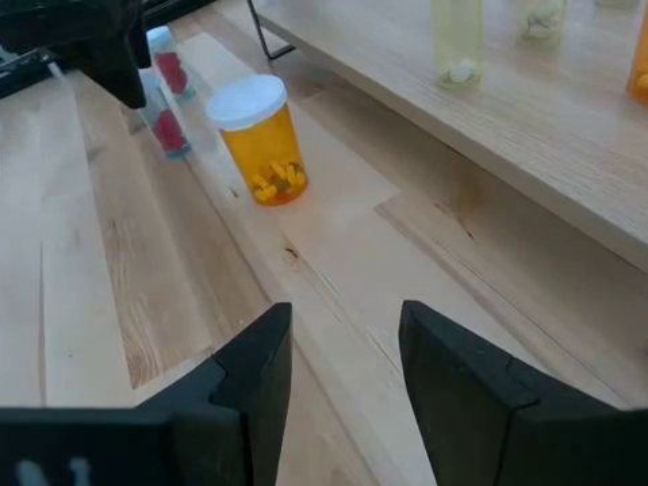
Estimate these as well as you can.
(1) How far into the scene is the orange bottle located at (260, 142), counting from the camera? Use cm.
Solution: About 24.4 centimetres.
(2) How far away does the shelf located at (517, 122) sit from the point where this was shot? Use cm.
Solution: About 20.7 centimetres.
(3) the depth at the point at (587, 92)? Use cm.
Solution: About 20.9 centimetres.
